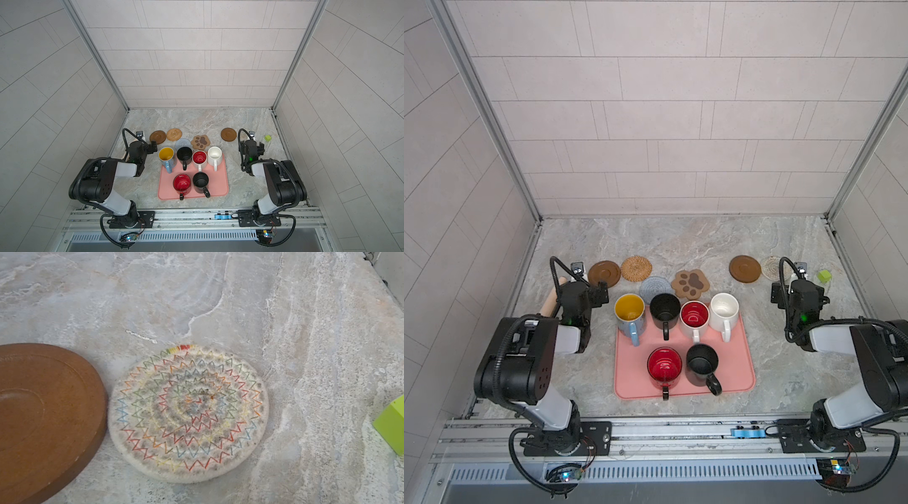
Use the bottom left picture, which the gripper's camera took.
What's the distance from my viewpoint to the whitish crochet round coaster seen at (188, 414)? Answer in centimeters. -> 20 cm or so.
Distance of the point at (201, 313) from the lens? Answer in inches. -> The point at (201, 313) sits about 11 in away.
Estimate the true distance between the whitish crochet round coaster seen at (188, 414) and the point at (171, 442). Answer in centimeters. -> Just about 2 cm.
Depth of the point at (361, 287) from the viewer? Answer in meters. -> It's about 0.31 m away.
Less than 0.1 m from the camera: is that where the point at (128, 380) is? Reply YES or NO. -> NO.
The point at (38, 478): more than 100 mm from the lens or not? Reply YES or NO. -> YES.
